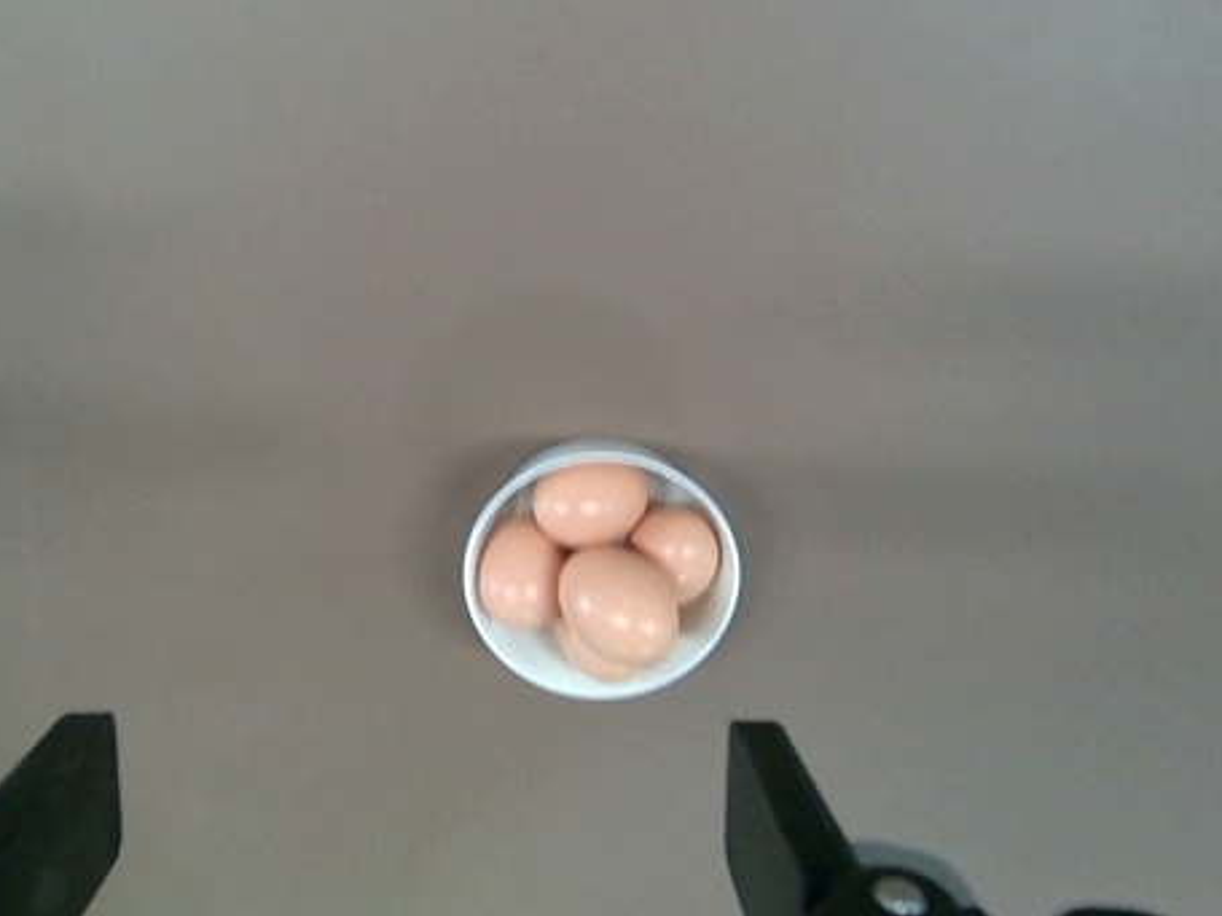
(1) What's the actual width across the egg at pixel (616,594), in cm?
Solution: 4.7 cm.
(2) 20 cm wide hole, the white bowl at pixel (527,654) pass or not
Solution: Yes.
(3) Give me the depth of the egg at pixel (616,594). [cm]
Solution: 42.1 cm.
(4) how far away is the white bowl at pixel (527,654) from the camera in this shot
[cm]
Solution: 46.4 cm.
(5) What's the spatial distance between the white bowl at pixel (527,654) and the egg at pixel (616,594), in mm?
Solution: 66 mm.
